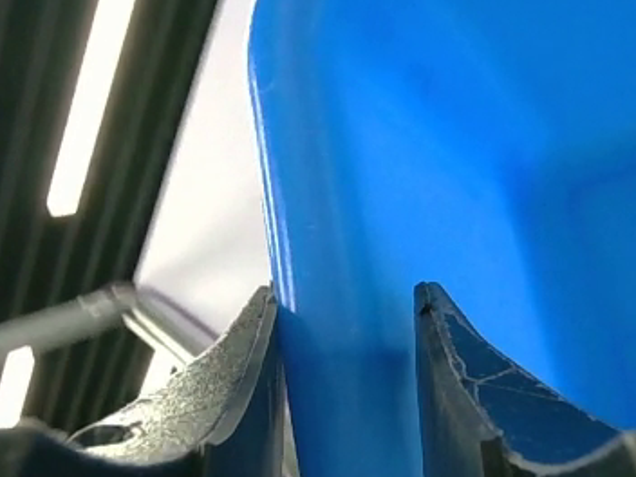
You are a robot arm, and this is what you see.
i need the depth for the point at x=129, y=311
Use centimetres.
About 104.3 centimetres.
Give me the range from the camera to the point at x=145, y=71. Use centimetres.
About 246.1 centimetres.
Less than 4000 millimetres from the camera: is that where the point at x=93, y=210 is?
Yes.
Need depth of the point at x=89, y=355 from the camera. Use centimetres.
About 246.7 centimetres.
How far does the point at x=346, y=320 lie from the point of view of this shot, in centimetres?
About 12.1 centimetres.
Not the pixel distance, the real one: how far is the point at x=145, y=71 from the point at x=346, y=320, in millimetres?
About 2487 millimetres.
